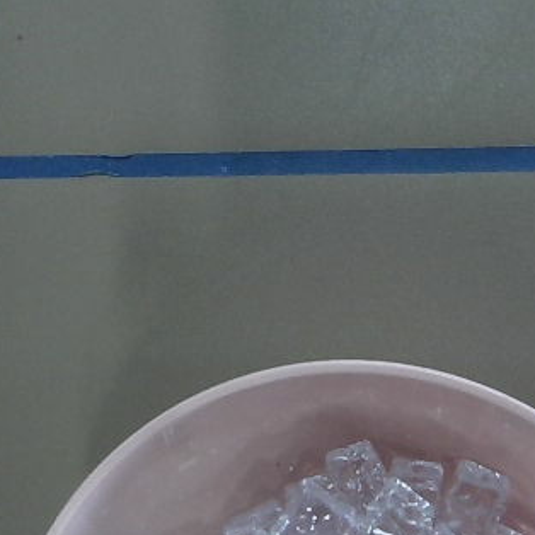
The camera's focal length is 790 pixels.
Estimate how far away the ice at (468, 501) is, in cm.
26.3
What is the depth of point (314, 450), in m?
0.29
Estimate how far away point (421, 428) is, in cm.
26.2
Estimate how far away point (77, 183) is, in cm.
34.0
